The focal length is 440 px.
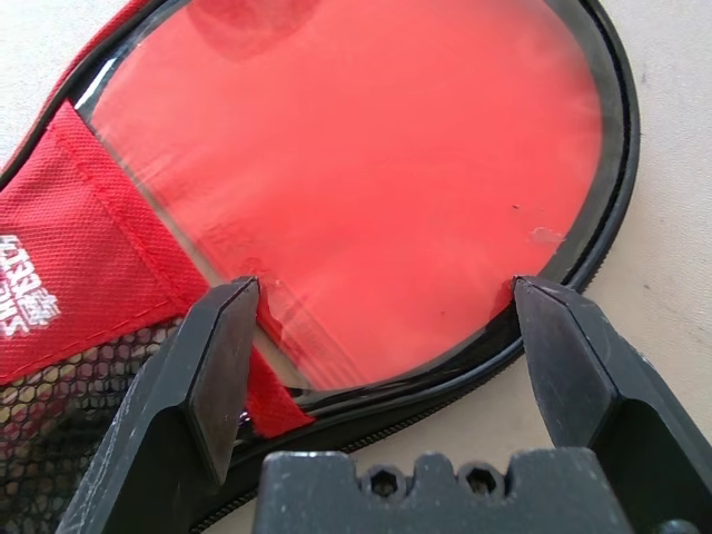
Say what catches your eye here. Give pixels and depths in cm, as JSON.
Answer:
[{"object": "ping-pong paddle", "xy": [367, 166], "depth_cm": 15.6}]

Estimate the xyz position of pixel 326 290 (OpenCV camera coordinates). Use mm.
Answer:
(-8, 8, 142)

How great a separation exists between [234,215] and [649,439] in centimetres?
12.6

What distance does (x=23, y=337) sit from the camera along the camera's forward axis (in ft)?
0.399

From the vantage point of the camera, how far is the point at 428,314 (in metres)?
0.140

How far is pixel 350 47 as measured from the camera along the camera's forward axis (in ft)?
0.552

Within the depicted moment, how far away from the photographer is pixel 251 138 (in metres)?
0.157

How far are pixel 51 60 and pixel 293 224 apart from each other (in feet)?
0.390

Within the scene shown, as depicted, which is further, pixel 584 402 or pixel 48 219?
pixel 48 219

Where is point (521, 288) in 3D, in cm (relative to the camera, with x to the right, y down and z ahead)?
(4.7, 0.6, 12.0)

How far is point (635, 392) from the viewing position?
0.074 meters

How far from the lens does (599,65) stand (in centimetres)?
16.2

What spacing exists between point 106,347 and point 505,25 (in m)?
0.181

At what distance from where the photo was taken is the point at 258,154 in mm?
155

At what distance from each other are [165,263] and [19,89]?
10.3cm

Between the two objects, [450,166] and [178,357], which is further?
[450,166]

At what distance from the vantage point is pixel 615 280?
0.133 metres

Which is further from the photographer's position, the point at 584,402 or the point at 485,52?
the point at 485,52
